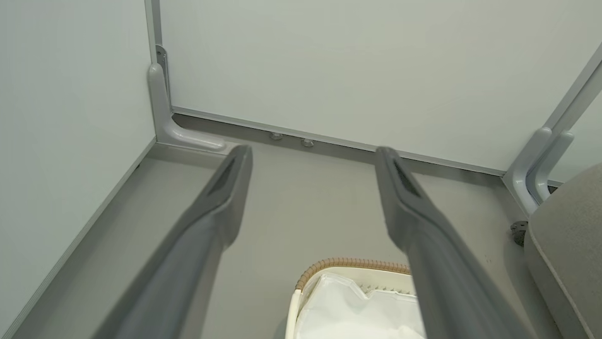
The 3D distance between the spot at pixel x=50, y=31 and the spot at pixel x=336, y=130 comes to 23.8 in.
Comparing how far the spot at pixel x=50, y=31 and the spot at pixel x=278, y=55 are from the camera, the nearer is the spot at pixel x=50, y=31.
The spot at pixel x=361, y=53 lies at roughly 26.0 in from the camera.
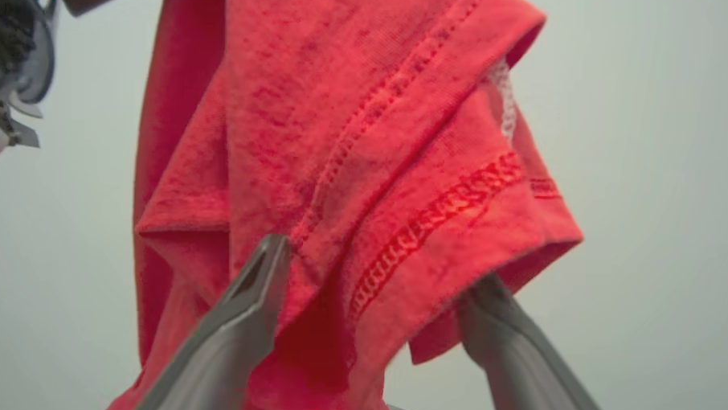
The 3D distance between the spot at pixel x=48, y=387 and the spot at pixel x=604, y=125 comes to 38.6 in.
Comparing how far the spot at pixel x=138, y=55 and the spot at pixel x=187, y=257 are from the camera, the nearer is the spot at pixel x=187, y=257.
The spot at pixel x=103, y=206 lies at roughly 23.8 in from the camera.
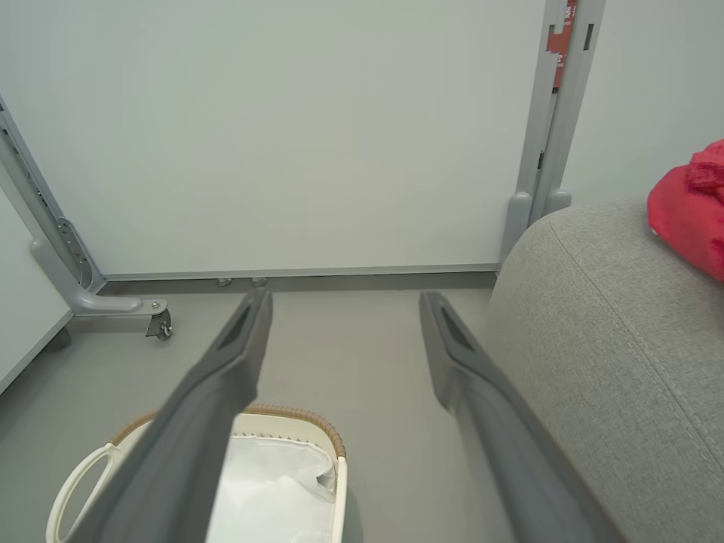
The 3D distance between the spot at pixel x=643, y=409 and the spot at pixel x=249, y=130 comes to 25.7 in.
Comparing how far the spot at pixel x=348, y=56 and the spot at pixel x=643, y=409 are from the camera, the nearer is the spot at pixel x=643, y=409.
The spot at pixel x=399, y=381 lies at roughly 25.9 in from the camera.
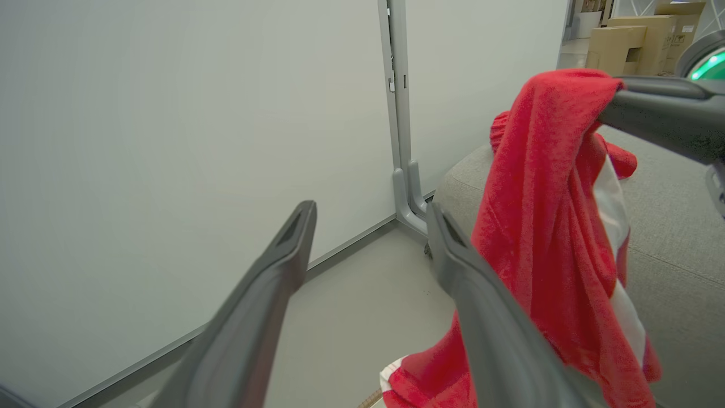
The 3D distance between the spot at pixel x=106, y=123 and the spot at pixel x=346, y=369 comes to 25.2 in.
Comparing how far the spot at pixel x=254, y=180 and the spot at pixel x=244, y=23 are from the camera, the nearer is the spot at pixel x=244, y=23.
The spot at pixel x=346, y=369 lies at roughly 23.4 in from the camera.
